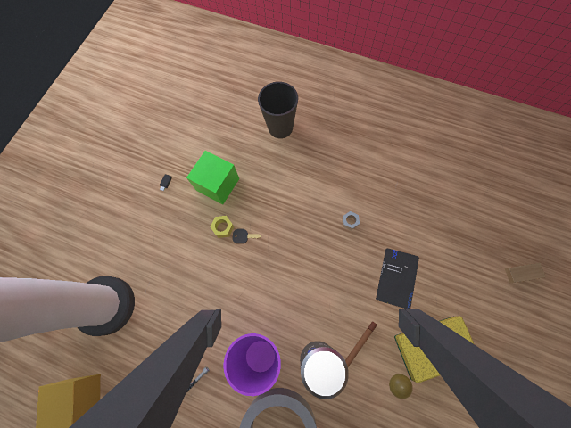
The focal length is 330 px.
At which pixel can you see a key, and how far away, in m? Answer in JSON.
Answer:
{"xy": [243, 236], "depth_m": 0.552}

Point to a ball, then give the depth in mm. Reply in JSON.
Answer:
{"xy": [401, 386], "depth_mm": 451}

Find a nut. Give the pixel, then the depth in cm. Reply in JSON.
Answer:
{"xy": [353, 217], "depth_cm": 55.1}

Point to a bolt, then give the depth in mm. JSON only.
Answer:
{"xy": [198, 377], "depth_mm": 485}

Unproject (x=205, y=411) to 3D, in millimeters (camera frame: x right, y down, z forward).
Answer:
(-115, 284, 478)

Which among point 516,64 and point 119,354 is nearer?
point 119,354

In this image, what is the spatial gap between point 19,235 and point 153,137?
282 millimetres

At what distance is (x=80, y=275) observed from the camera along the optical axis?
54.5 centimetres

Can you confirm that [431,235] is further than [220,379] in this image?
Yes

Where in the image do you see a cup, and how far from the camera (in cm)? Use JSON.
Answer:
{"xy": [252, 365], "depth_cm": 49.1}

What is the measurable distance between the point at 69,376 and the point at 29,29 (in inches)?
67.71

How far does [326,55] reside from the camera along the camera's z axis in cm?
66.5

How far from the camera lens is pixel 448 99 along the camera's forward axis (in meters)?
0.624

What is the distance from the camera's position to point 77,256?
556 millimetres

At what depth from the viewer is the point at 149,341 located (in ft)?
1.672

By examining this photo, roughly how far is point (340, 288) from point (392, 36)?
17.86 inches

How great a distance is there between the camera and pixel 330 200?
570mm

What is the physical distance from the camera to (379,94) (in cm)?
63.3

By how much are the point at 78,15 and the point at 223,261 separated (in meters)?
1.653

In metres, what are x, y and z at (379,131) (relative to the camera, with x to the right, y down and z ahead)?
(0.172, -0.151, 0.608)

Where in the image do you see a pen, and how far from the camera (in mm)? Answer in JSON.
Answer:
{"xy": [360, 343], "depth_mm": 490}

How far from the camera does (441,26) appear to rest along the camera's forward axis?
0.544 m

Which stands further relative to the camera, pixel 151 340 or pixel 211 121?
pixel 211 121
